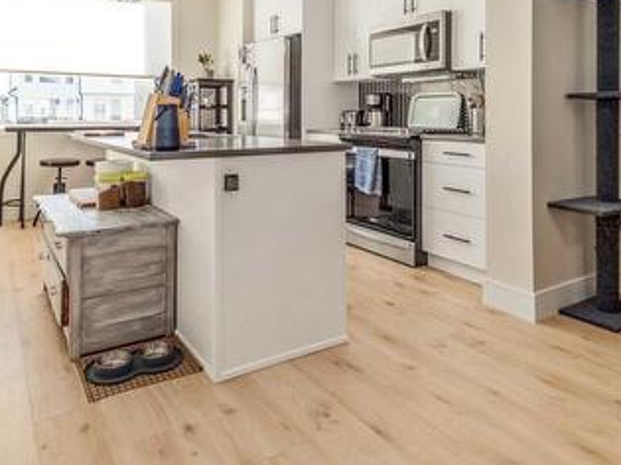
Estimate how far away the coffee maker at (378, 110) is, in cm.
461.3
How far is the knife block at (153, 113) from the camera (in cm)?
213.5
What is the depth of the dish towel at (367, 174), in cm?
384.2
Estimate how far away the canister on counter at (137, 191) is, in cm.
264.1
